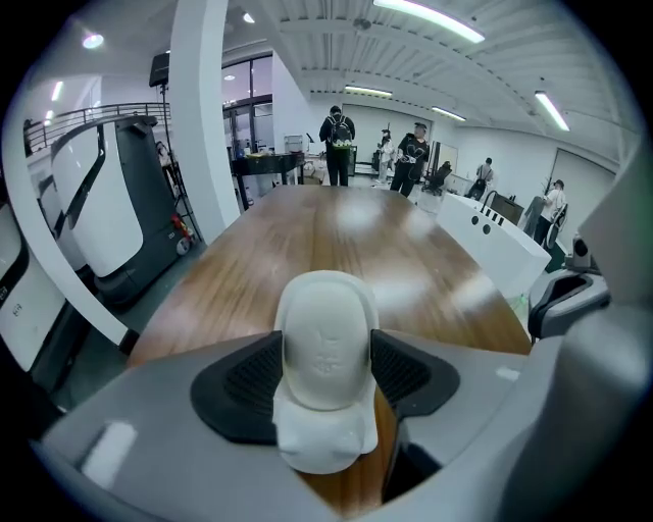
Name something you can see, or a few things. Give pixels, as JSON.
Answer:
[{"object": "white pillar", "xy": [199, 133]}]

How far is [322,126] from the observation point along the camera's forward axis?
2121 mm

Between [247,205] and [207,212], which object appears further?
[247,205]

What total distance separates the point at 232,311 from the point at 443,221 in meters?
2.837

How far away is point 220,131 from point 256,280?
3.422 feet

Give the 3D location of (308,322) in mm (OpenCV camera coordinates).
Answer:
(-11, 41, 94)

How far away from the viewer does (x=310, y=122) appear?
413.8cm

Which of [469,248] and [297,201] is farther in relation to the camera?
[469,248]

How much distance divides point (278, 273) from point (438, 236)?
39.6cm

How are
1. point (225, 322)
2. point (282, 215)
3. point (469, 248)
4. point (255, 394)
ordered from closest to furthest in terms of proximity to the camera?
point (255, 394), point (225, 322), point (282, 215), point (469, 248)

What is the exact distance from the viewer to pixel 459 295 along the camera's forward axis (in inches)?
7.96

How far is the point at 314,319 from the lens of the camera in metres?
0.095

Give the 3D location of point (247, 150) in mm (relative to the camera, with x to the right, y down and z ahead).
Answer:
(-714, -984, 1132)

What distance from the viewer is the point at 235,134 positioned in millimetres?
4325

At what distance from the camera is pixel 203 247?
101.0cm

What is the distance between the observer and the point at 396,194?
0.636 meters

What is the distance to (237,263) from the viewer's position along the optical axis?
0.813 ft

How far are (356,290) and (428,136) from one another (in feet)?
22.777
